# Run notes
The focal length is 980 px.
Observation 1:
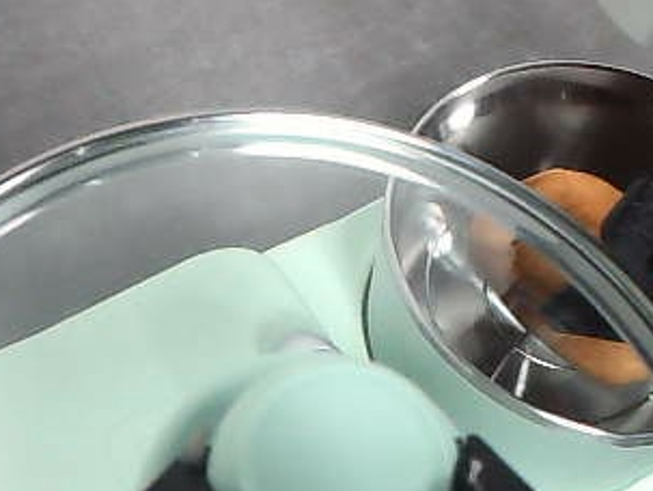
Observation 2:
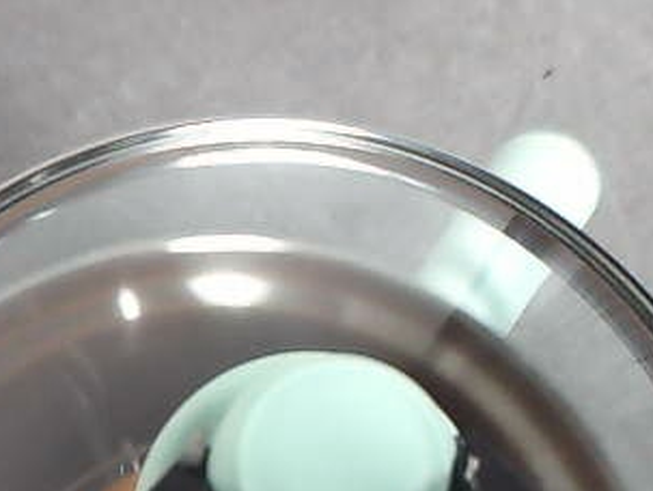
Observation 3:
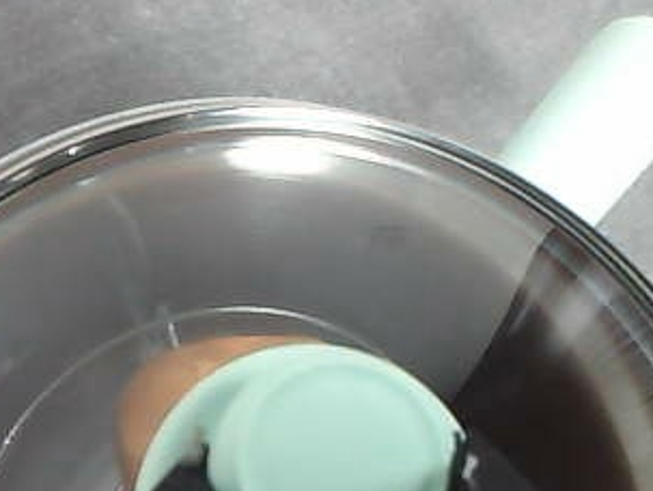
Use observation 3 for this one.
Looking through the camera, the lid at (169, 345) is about 17.6 centimetres away.
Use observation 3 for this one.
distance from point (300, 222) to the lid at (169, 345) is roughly 3.3 centimetres
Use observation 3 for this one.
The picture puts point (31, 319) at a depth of 16.6 centimetres.
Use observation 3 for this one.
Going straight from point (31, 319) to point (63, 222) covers 1.8 centimetres.
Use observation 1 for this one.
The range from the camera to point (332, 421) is 11.0 centimetres.
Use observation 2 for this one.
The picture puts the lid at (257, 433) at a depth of 11.1 centimetres.
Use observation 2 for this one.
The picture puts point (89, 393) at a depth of 16.7 centimetres.
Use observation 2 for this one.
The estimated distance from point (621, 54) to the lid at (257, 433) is 39.7 centimetres.
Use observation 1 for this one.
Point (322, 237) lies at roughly 42.9 centimetres from the camera.
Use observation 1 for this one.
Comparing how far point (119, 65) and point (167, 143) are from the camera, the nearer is point (167, 143).
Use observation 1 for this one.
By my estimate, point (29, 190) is 17.0 centimetres from the camera.
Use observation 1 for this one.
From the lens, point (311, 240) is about 42.8 centimetres away.
